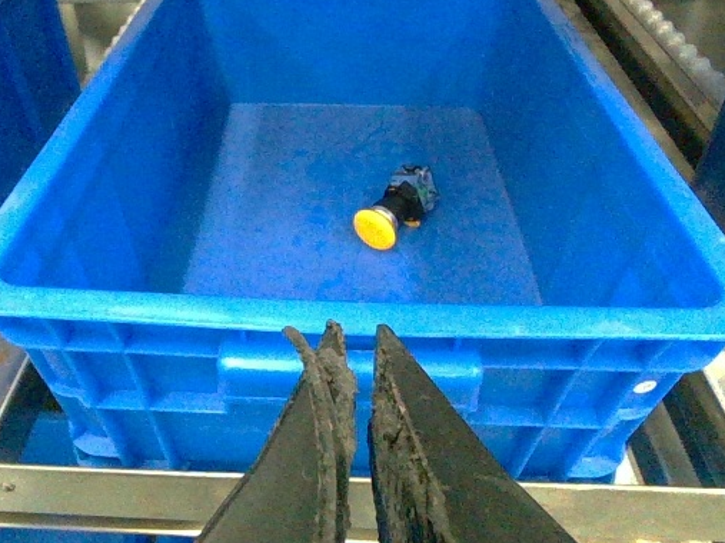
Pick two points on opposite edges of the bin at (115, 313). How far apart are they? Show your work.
Actual span: about 33.2 cm
Opposite edges: (6, 202), (717, 226)
Span in the image = sqrt((717 - 6)^2 + (226 - 202)^2) = 711 px
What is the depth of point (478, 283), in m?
0.450
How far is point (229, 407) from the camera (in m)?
0.270
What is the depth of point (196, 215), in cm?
52.1
